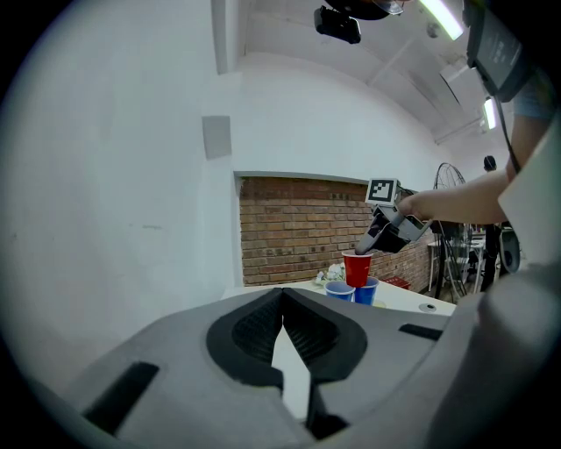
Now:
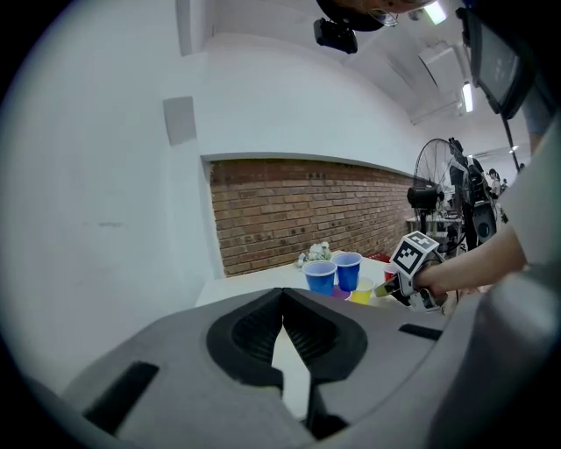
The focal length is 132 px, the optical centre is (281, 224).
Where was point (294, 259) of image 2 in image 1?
[311, 276]
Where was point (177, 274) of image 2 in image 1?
[201, 277]
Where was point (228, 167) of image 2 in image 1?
[257, 183]
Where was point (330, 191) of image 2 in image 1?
[352, 212]
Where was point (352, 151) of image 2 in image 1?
[376, 173]
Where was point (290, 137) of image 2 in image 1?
[317, 159]
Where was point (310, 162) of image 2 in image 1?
[334, 183]
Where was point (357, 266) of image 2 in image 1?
[373, 288]
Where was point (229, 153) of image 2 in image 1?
[259, 171]
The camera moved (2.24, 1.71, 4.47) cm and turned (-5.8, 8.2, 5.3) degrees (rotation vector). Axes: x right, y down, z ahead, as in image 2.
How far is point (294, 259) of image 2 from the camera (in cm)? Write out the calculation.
In image 1: (311, 276)
Lens distortion: small
Without the rotation = (311, 276) rotated by (5.8, -8.2, -5.3) degrees = (295, 258)
Disparity in x = 295 - 294 = 1 px, too small to triangulate
Depth ≈ 94.8 cm
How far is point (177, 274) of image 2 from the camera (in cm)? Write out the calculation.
In image 1: (201, 277)
Lens distortion: too large to triangulate
Depth ≈ 48.4 cm
